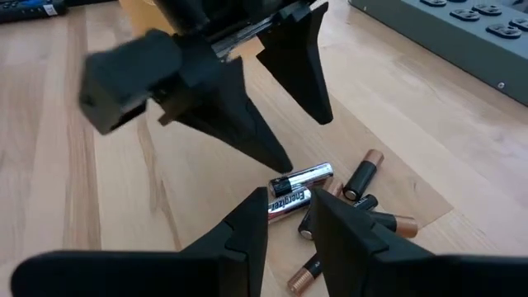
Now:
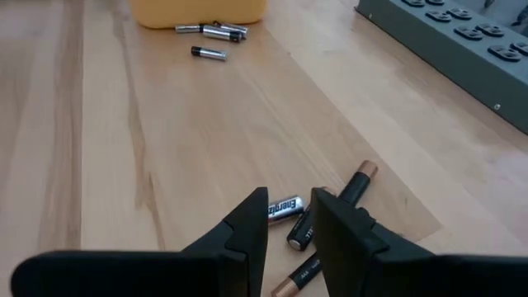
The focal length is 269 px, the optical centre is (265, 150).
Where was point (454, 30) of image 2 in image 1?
[450, 13]
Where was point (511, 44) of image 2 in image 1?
[510, 22]
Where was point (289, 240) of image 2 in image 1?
[301, 231]
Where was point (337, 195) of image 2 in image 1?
[344, 184]
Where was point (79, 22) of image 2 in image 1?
[84, 42]
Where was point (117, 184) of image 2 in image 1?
[131, 191]
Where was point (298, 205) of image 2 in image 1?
[306, 196]
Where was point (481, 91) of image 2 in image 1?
[483, 71]
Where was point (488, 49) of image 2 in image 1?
[487, 28]
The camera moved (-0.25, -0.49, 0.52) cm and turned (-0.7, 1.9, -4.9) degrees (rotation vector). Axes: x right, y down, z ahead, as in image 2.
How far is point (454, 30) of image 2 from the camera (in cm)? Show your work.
In image 1: (450, 13)
Lens distortion: small
With the camera's turn undone = (450, 13) rotated by (0.7, -1.9, 4.9) degrees = (449, 28)
Parallax in x = 449 − 454 = -5 px, too small to triangulate
Depth ≈ 33.3 cm
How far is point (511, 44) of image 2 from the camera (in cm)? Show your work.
In image 1: (510, 22)
Lens distortion: small
With the camera's turn undone = (510, 22) rotated by (0.7, -1.9, 4.9) degrees = (505, 42)
Parallax in x = 505 − 511 = -6 px, too small to triangulate
Depth ≈ 31.6 cm
